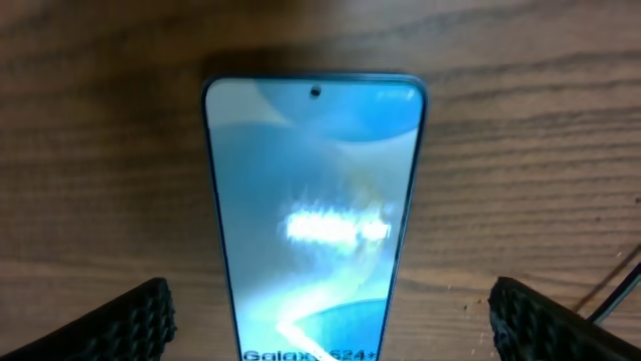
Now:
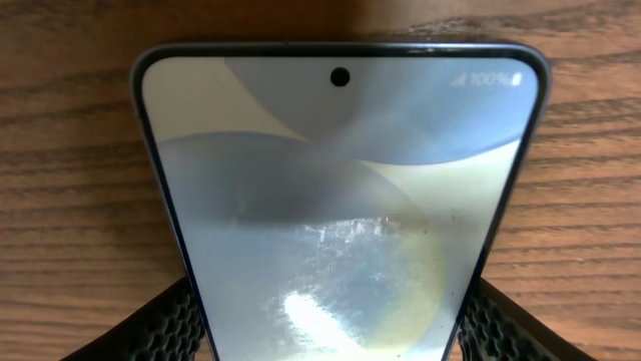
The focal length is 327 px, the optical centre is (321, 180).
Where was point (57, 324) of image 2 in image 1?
[116, 281]
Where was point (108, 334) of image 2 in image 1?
on the gripper
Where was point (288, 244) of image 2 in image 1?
[279, 211]
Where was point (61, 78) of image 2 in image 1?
[147, 113]
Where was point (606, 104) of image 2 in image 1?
[464, 124]
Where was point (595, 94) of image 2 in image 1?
[456, 118]
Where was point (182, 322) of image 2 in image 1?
on the gripper
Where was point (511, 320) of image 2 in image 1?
on the gripper
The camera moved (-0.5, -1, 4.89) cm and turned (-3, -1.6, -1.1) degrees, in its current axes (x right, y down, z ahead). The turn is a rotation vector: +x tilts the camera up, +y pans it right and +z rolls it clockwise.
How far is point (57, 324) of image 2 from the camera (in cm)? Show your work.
In image 1: (116, 281)
Lens distortion: small
With the camera's turn undone = (116, 281) rotated by (3, 1.6, 1.1) degrees = (130, 257)
Shift in x = 130 - 57 = 73 px
Pixels from centre = 130 - 321 = -191 px
Depth = (focal length × move right - pixels from centre × move ahead) / shift = (327 × (-0.5) - (-191) × 4.89) / 73 = (-163.5 - (-933.99)) / 73 = 770.49 / 73 = 10.6 cm
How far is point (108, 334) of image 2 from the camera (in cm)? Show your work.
In image 1: it moves with the camera, so can't triangulate
Depth ≈ 6.2 cm
